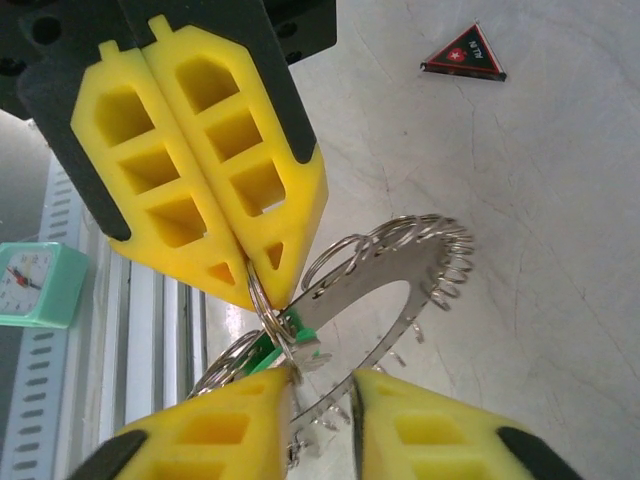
<question>For the next grasp on the mint clock, shift left or shift right?</question>
<answer>Left for the mint clock.</answer>
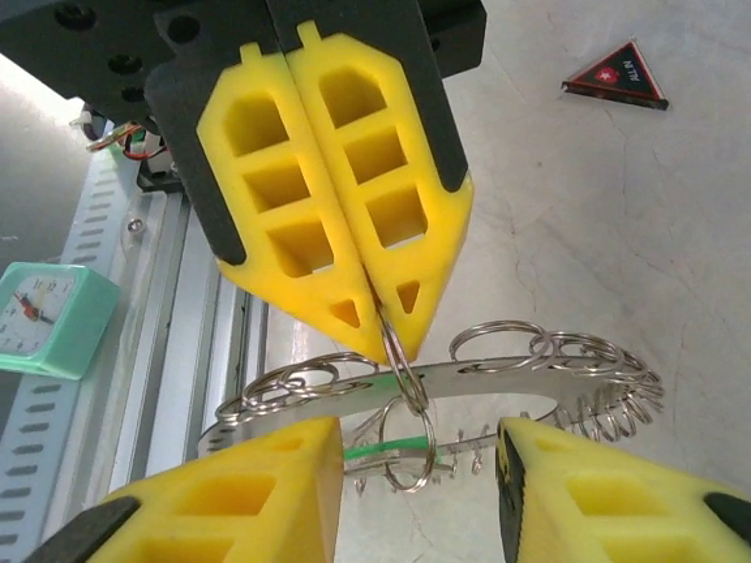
<question>For the next grasp on the mint clock, shift left or shift right?</question>
<answer>Left for the mint clock.</answer>
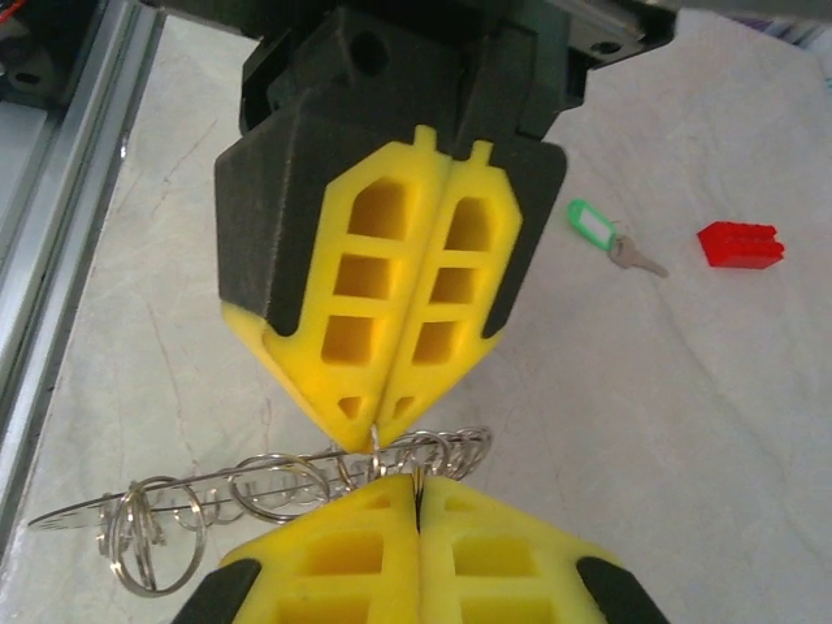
<question>For the next grasp on the silver key, shift left or shift right?</question>
<answer>Right for the silver key.</answer>
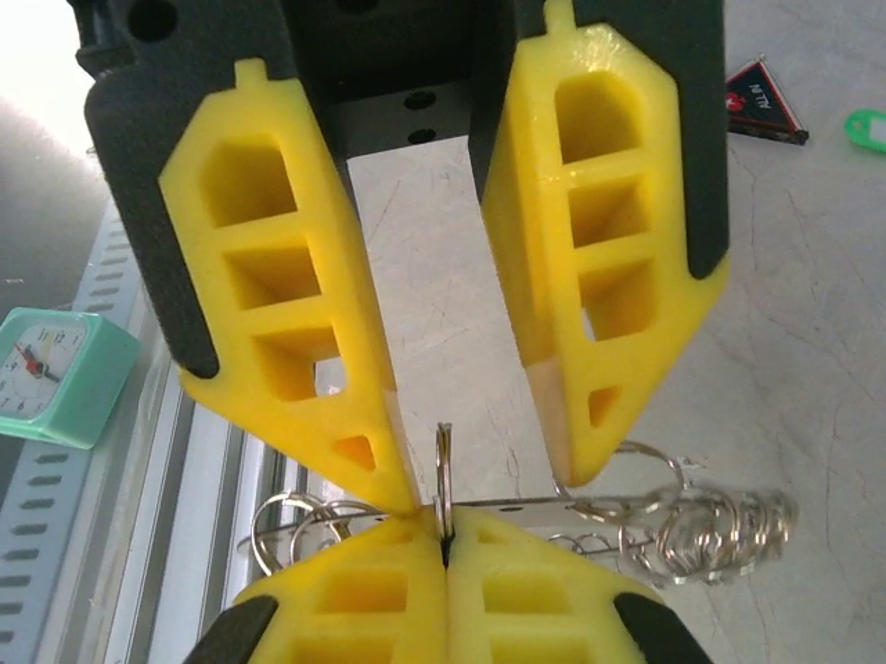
<question>For the next grasp on the dark triangle tag, shift left or shift right?</question>
<answer>Right for the dark triangle tag.</answer>
